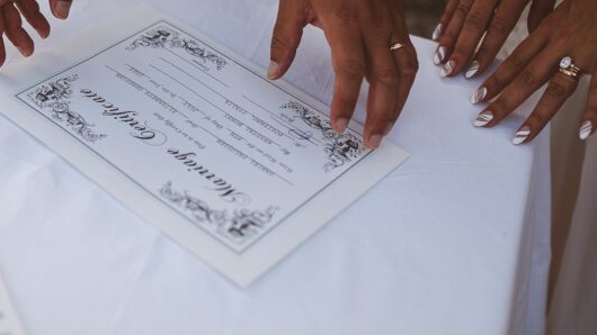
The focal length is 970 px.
[request] Give me the range from the camera to the surface at (341, 166).
[reply] ~67.7 cm.
[request] How far does the marriage certificate at (192, 139) lie from the point of view of this shot?
[reply] ~68.6 cm.
[request] What's the z-distance of the surface at (470, 81) from the camera?
[reply] ~75.9 cm.
[request] Tell me the distance between the camera and the surface at (28, 154).
[reply] ~67.7 cm.
[request] At what distance from the camera does the surface at (394, 87) appear?
[reply] ~70.2 cm.
